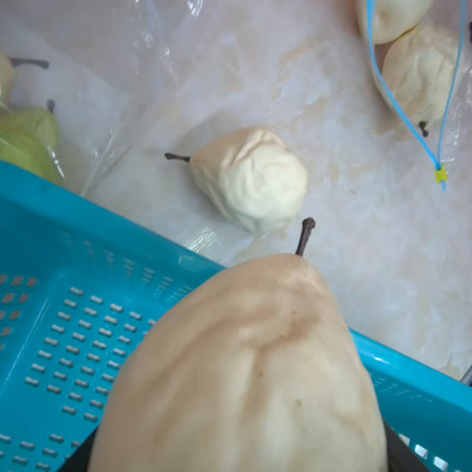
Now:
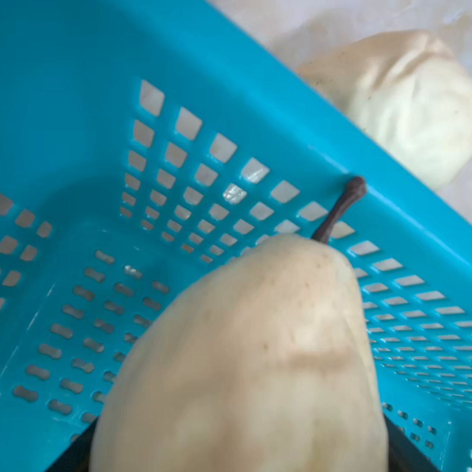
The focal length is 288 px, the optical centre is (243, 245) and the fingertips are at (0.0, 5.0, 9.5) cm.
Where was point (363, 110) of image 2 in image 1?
[226, 179]
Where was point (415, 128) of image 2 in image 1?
[258, 186]
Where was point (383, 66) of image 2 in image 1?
[235, 152]
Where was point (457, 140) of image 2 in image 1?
[285, 189]
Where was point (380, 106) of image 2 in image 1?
[235, 176]
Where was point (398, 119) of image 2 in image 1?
[246, 182]
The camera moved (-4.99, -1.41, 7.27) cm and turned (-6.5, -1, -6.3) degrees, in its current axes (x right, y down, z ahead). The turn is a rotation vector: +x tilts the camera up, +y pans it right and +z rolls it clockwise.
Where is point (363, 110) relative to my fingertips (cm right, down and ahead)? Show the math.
Match in image 1: (226, 179)
Lens distortion: small
With the camera's turn undone = (226, 179) rotated by (6.5, 1, 6.3) degrees = (240, 142)
Parallax in x = 240 − 363 = -123 px
Pixels from centre = 240 − 243 = -3 px
Depth = (focal length × move right − pixels from centre × move ahead) ÷ parallax = (288 × (-4.99) − (-3) × 7.27) ÷ (-123) = (-1437.12 − (-21.81)) ÷ (-123) = -1415.31 ÷ (-123) = 11.5 cm
Right of the camera ≈ 4.8 cm
Down from the camera ≈ -5.1 cm
Offset = (right, down, depth) − fingertips = (4.8, -5.1, 11.5) − (0.0, 5.0, 9.5) = (4.8, -10.1, 2.0) cm
Is that point where the fingertips would close? no
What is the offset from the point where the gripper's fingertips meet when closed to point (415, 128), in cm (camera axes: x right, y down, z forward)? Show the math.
Match in image 1: (258, 186)
Lens distortion: small
With the camera's turn undone = (258, 186) rotated by (6.5, 1, 6.3) degrees = (272, 153)
Parallax in x = 272 − 415 = -143 px
Pixels from centre = 272 − 243 = 29 px
Depth = (focal length × move right − pixels from centre × move ahead) ÷ parallax = (288 × (-4.99) − 29 × 7.27) ÷ (-143) = (-1437.12 − 210.83) ÷ (-143) = -1647.95 ÷ (-143) = 11.5 cm
Right of the camera ≈ 6.9 cm
Down from the camera ≈ -4.4 cm
Offset = (right, down, depth) − fingertips = (6.9, -4.4, 11.5) − (0.0, 5.0, 9.5) = (6.9, -9.4, 2.0) cm
Is that point where the fingertips would close? no
